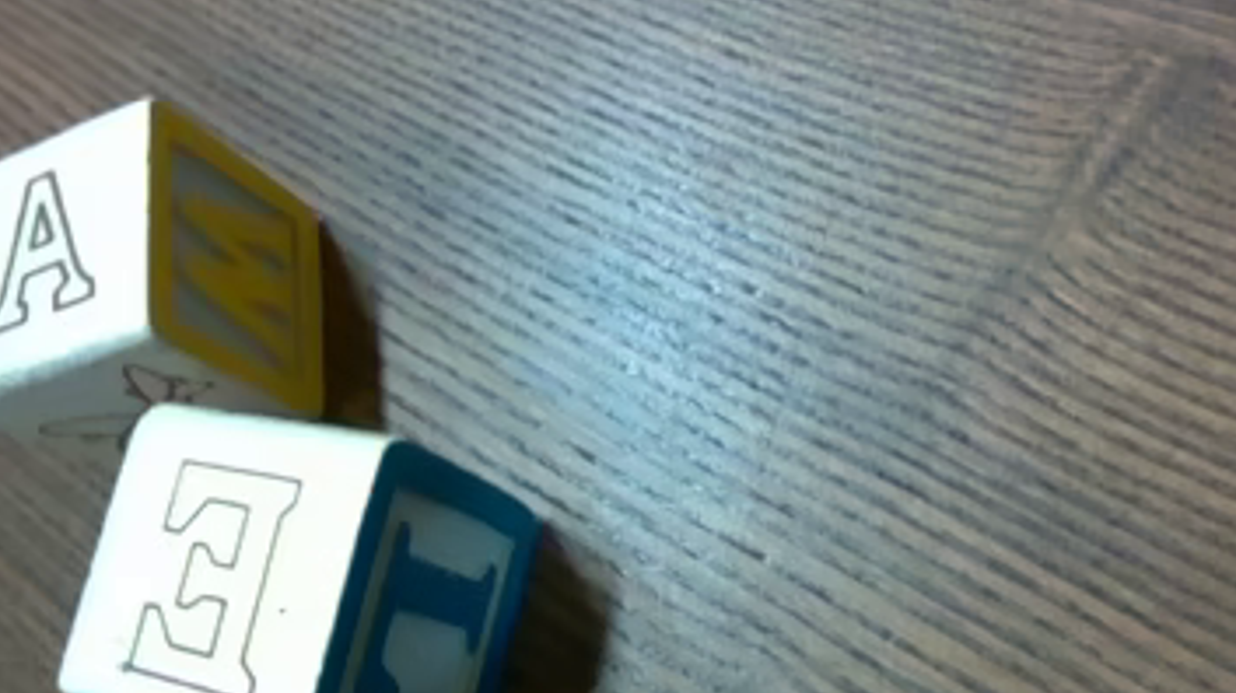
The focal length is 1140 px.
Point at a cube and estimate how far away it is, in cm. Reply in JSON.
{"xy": [299, 600], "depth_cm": 9.9}
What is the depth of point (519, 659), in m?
0.124
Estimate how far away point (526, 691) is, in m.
0.122
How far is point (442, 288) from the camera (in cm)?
14.0
